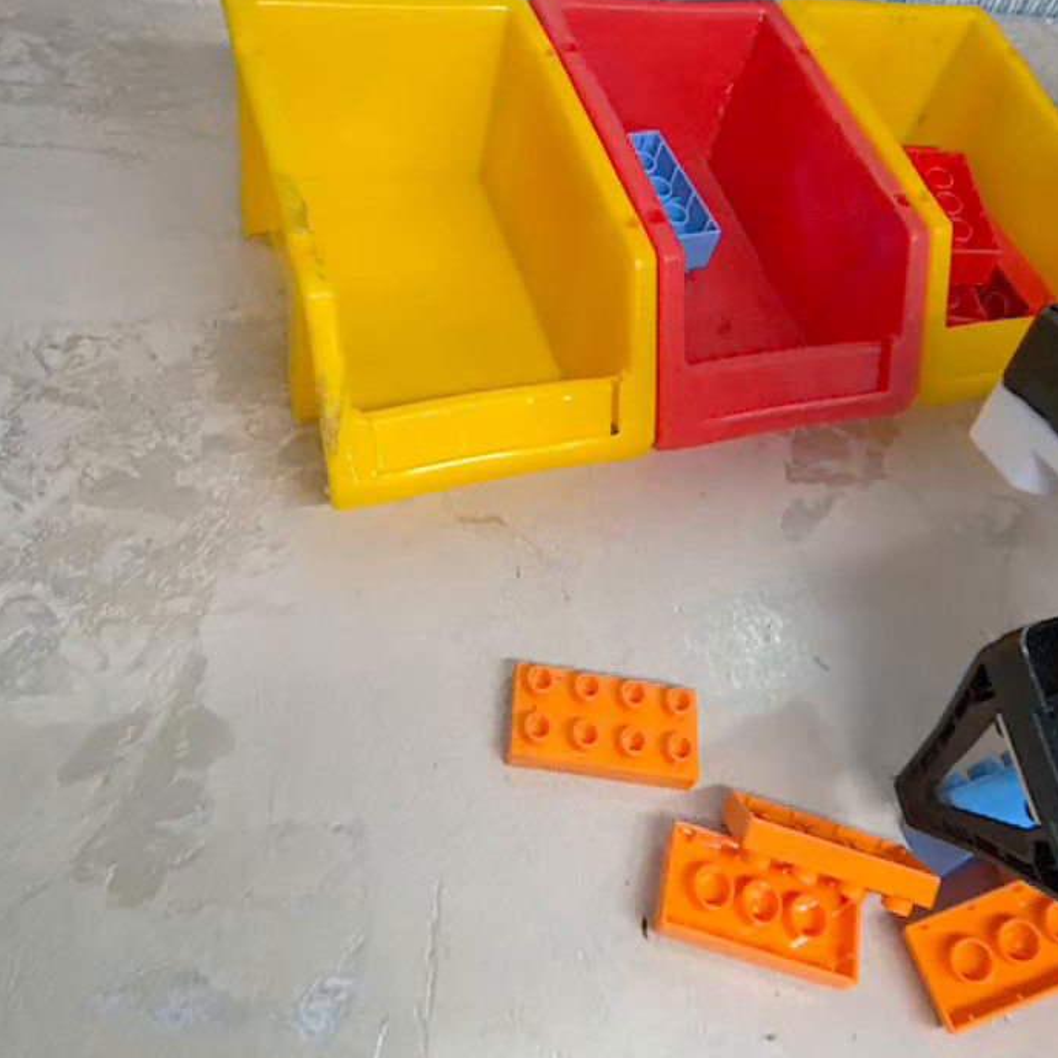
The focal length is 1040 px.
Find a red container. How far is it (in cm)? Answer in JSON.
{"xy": [752, 125], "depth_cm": 47.8}
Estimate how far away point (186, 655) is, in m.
0.33
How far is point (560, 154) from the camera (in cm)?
39.2
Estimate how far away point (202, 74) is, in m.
0.47
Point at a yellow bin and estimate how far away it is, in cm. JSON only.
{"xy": [435, 196], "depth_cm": 45.5}
